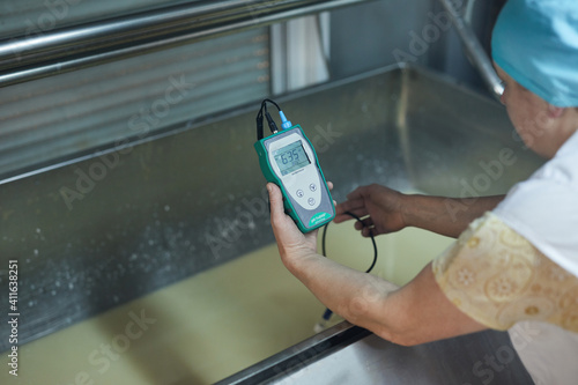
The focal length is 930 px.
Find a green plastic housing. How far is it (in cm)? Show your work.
Pixel: (288, 199)
Endpoints: (267, 137), (320, 226)
Size in pixels = sqrt((320 - 267)^2 + (226 - 137)^2) = 104 px
Actual size ≈ 15.0 cm
Distance from the camera = focal length * actual size / size in pixels = 930 * 15.0 / 104 = 134.1 cm
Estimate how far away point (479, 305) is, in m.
1.137
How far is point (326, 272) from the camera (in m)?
1.274
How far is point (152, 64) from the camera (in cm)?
196.3
